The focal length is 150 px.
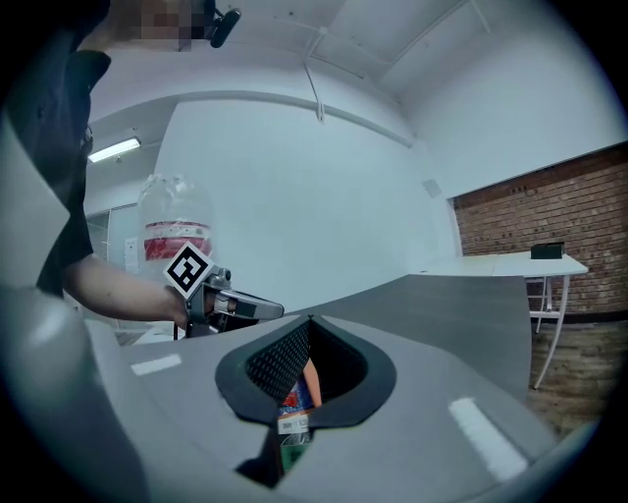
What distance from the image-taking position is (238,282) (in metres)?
0.606

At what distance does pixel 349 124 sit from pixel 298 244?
3.404 feet

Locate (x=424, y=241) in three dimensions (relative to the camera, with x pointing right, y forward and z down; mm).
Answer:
(957, 1133, -25)

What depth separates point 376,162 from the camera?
100.7 cm

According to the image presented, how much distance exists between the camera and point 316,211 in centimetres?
77.7

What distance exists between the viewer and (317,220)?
77.4 centimetres

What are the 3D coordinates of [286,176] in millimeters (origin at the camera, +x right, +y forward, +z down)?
(-154, 734, -356)

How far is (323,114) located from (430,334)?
4.318 feet

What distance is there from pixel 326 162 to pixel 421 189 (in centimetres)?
104.5

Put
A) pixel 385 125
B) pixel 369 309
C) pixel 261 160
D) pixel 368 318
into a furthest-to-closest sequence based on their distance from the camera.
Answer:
pixel 385 125 > pixel 261 160 > pixel 369 309 > pixel 368 318

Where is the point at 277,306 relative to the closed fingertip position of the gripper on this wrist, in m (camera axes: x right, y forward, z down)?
(-0.052, 0.109, 0.042)

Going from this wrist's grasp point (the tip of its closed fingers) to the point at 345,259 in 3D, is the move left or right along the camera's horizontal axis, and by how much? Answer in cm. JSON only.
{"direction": "right", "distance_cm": 17.8}

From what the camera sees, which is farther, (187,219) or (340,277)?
(340,277)

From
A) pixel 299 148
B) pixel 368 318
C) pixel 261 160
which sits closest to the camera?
pixel 368 318

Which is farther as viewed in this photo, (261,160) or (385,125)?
(385,125)

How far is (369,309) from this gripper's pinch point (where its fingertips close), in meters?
0.562

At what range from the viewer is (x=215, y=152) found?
60.6cm

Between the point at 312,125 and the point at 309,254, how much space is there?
0.853 metres

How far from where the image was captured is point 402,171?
113.2cm

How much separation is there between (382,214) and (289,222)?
0.636 meters

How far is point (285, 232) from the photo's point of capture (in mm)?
706

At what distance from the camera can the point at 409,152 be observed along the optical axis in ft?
4.089

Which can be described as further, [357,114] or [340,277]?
[357,114]

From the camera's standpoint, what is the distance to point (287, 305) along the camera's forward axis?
2.219ft

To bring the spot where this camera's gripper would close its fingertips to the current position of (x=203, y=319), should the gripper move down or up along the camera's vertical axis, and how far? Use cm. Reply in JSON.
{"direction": "down", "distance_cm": 5.2}

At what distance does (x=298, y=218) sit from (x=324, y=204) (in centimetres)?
17.0

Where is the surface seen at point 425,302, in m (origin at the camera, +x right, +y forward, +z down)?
(0.454, 0.507, 0.239)
